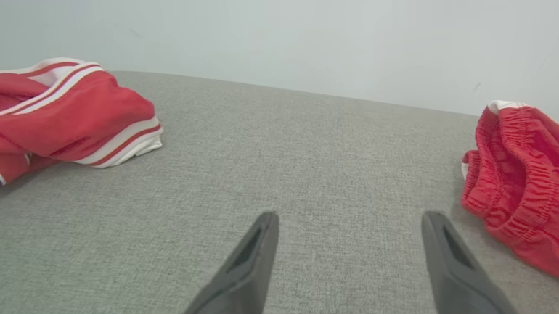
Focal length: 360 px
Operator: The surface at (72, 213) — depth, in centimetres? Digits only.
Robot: 24.8
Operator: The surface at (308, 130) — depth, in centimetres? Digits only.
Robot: 35.2
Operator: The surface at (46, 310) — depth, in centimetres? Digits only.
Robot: 19.0
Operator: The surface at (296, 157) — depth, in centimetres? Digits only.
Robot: 30.4
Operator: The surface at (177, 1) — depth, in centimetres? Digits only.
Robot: 63.5
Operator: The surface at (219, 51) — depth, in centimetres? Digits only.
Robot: 65.8
